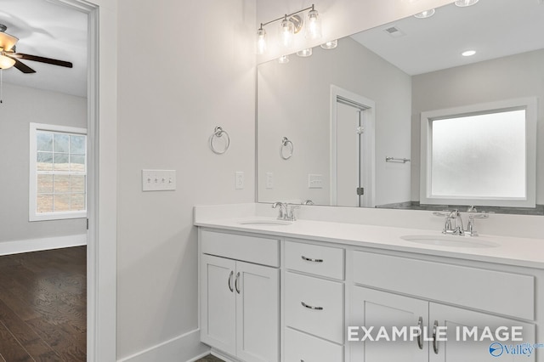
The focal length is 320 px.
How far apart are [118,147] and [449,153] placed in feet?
5.72

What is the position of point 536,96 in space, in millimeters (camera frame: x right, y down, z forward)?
(1183, -378, 1448)

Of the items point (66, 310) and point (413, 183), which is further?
point (66, 310)

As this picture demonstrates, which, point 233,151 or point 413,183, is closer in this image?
point 413,183

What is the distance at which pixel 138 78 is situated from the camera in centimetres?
183

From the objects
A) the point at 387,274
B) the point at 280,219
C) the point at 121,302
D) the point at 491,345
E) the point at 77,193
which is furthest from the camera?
the point at 77,193

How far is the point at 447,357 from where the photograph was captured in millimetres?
1183

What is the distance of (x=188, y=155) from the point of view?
6.77 ft

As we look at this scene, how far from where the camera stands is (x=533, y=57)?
1454 mm

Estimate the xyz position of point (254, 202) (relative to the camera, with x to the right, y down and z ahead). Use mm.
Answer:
(-135, 169, 2520)

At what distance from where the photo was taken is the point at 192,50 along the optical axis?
82.7 inches

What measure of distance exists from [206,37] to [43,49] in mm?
2795

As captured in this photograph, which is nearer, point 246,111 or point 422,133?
point 422,133

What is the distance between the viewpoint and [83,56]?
156 inches

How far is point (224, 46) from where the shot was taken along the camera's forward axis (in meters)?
2.30

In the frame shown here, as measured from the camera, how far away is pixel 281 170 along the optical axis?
244cm

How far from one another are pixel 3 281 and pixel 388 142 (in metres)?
4.21

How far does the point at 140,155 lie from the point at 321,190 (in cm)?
116

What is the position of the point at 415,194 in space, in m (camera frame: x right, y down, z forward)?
(0.78, 0.07, 1.77)

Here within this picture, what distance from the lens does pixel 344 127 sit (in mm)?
2133

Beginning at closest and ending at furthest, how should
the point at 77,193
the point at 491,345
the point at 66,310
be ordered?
the point at 491,345, the point at 66,310, the point at 77,193

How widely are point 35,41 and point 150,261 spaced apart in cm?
321

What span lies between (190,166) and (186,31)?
0.86 m
